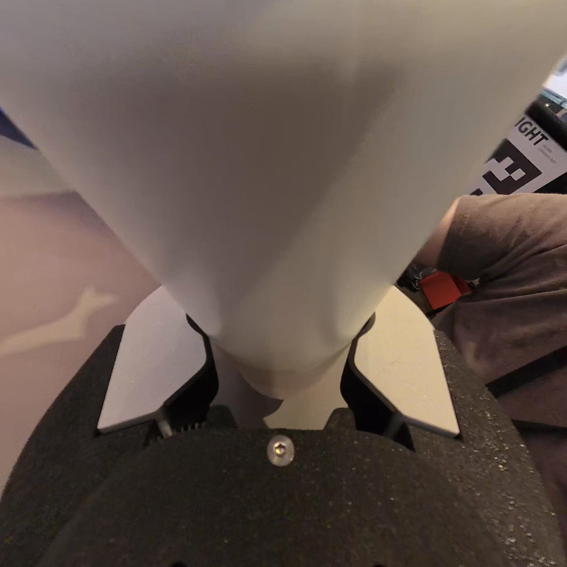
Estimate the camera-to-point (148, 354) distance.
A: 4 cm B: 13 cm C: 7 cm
C
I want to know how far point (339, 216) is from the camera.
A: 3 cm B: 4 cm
B
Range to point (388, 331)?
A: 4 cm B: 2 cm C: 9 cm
C
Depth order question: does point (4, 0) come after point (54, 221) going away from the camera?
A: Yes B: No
B
